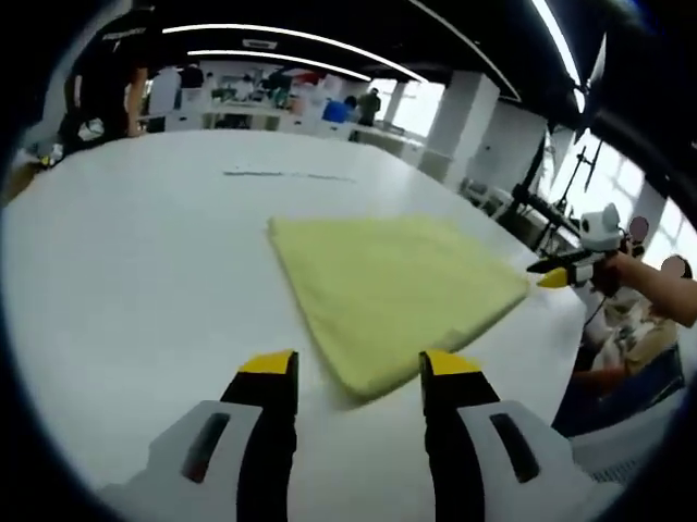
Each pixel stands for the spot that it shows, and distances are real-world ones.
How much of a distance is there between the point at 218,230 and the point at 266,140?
57.7cm

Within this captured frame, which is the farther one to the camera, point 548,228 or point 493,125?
point 493,125

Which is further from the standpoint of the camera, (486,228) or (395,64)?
(395,64)

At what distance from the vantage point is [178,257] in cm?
18.2

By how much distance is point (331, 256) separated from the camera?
249 millimetres

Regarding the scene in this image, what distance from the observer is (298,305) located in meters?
0.189

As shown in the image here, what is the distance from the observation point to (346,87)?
5.518 m

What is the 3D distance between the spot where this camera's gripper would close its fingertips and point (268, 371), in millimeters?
54

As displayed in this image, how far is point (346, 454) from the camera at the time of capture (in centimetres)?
10.1

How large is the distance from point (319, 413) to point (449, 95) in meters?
5.175

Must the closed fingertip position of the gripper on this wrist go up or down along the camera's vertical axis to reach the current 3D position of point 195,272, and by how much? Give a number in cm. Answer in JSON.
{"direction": "up", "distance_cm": 3.5}

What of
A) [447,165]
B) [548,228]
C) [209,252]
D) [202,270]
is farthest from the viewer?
[447,165]

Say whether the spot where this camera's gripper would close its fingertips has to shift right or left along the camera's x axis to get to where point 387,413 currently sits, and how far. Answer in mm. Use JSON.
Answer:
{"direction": "right", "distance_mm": 22}

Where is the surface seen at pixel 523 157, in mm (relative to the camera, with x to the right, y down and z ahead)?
(3305, -1981, 3454)

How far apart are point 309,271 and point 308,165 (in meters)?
0.389

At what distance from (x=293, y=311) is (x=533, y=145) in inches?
203.63

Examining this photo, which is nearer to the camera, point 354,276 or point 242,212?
point 354,276

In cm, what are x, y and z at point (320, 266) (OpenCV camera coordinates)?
(-3.8, 1.1, 23.1)

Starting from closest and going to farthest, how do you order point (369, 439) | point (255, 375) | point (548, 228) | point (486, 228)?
1. point (255, 375)
2. point (369, 439)
3. point (486, 228)
4. point (548, 228)

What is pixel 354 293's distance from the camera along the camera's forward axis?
0.213 meters

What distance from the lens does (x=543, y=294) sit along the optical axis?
346 mm

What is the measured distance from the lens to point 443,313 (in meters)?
0.226

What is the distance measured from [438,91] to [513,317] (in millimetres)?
5808

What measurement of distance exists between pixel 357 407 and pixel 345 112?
2794 millimetres

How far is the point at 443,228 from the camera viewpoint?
1.384ft

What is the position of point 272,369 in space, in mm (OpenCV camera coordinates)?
(-36, 48, 84)

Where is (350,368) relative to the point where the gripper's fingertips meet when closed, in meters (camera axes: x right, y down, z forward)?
(-0.003, 0.030, 0.028)
